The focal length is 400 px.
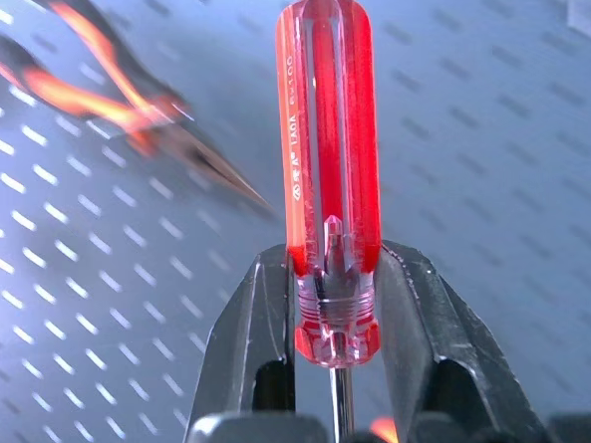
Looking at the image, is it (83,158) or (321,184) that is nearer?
(321,184)

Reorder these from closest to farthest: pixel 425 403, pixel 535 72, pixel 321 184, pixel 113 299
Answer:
pixel 425 403, pixel 321 184, pixel 535 72, pixel 113 299

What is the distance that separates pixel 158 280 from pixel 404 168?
14.7 centimetres

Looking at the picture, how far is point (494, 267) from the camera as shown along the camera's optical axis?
0.208 metres

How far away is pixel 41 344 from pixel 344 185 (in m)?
0.228

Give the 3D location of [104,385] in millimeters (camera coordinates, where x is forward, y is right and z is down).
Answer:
(233, -114, 98)

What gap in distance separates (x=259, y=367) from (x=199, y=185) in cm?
15.5

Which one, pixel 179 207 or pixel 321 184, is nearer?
pixel 321 184

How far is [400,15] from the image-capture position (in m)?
0.195

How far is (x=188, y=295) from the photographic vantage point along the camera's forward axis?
0.713 feet

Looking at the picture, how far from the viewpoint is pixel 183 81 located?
0.645 ft

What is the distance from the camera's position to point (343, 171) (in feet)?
0.306

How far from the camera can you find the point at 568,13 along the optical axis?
0.184 metres

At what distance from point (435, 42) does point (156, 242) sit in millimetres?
179

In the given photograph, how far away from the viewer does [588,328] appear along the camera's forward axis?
0.675ft

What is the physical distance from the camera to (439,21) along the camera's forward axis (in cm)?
19.3

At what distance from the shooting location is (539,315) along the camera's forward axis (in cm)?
20.9

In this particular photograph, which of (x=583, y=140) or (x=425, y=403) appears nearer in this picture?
(x=425, y=403)

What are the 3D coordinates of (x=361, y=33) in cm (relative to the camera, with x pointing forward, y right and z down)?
(9.2, 1.6, -4.5)

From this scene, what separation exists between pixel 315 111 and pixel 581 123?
0.171 meters

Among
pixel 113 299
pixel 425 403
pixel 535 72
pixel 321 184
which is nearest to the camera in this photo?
pixel 425 403

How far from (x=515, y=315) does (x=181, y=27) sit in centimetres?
23.1

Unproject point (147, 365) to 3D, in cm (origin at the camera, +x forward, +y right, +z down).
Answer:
(22.9, -8.7, 8.5)
